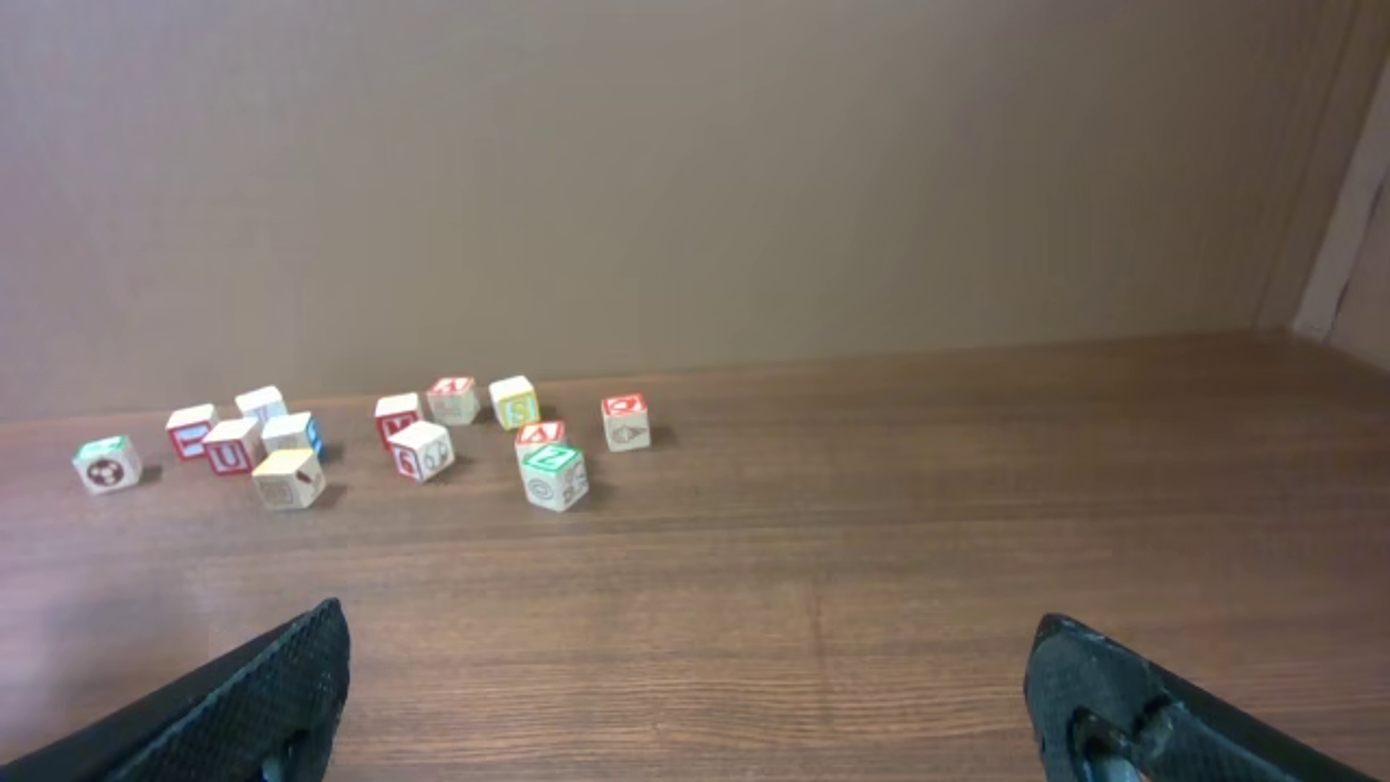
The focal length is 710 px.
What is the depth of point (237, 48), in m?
0.52
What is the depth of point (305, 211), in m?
0.57
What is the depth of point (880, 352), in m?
0.63
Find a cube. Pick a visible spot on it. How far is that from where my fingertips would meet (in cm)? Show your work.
Where the fingertips would meet: at (687, 647), depth ~ 9.5 cm
Cube: at (109, 465), depth ~ 51.4 cm
Forward = object depth - fingertip depth = 51.4 - 9.5 = 41.9 cm
Right of the fingertips ~ -42.6 cm
Down from the fingertips ~ 2.2 cm
Total distance = sqrt(forward**2 + right**2 + down**2) = sqrt(41.9**2 + (-42.6)**2 + 2.2**2) = 59.8 cm
